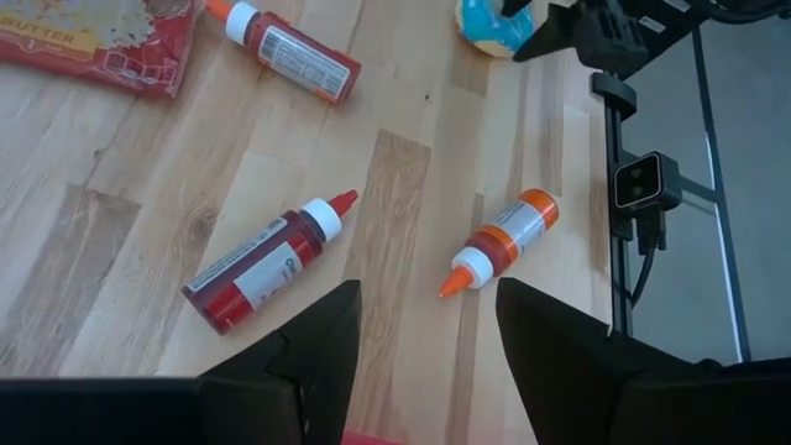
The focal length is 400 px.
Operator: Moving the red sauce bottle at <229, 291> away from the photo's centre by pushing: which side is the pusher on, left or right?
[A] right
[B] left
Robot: A
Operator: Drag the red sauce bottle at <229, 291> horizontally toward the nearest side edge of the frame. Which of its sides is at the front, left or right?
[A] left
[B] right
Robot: A
